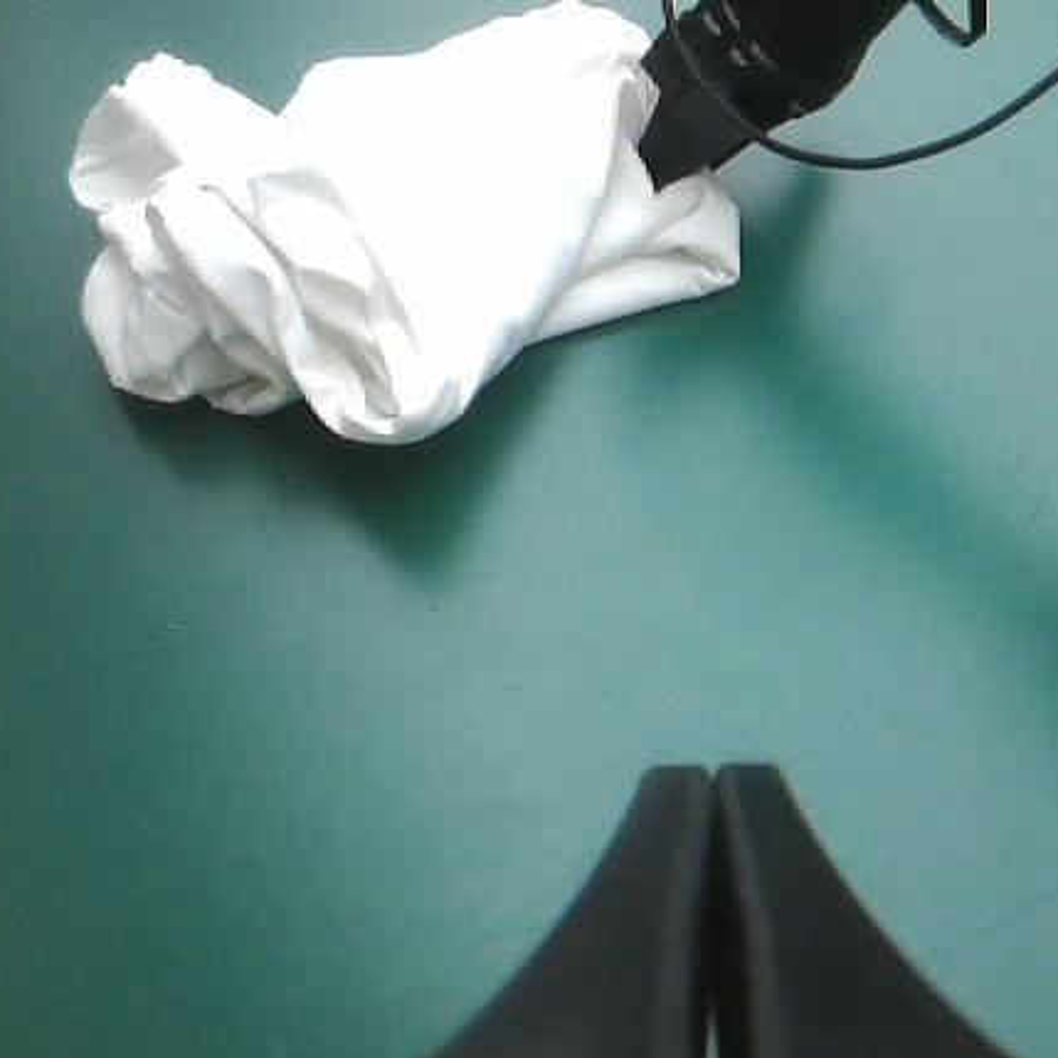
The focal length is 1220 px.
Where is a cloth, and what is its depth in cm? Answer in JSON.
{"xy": [450, 208], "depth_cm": 43.5}
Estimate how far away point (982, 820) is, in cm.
42.8
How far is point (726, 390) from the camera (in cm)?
49.9
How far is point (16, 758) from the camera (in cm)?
40.1
